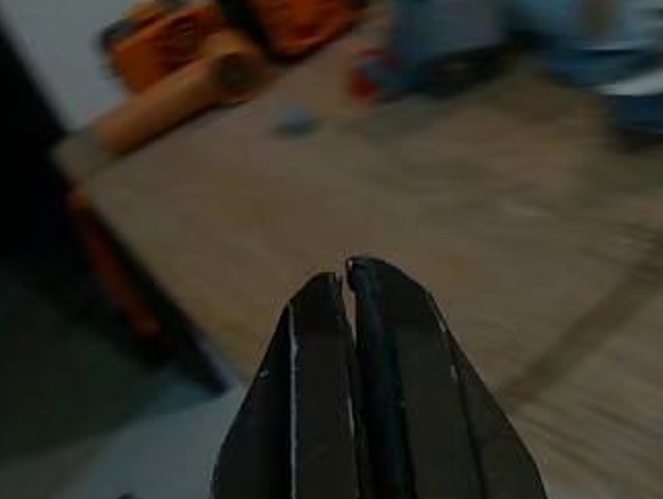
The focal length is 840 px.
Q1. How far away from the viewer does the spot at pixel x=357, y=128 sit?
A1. It's 18.0 inches away.

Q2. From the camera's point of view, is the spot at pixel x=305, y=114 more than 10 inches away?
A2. Yes

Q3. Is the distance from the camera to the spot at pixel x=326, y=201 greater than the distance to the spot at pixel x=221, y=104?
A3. No

